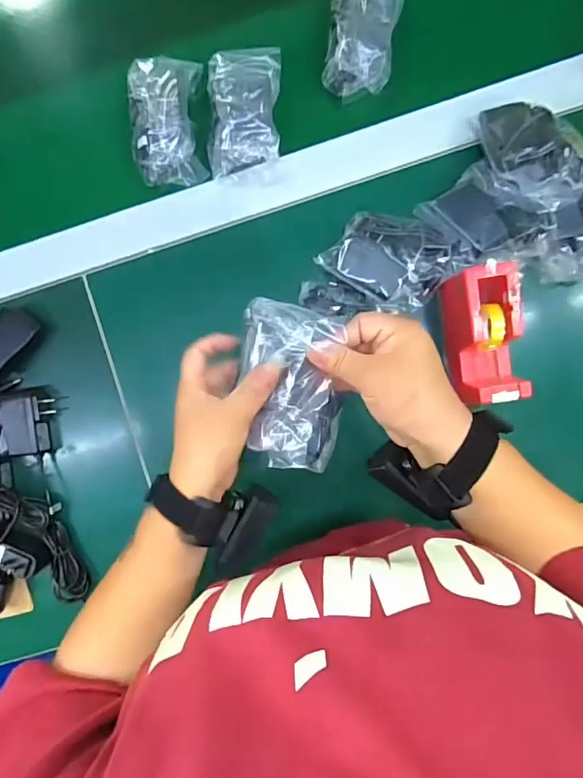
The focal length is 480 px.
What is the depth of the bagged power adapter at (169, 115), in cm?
51.5
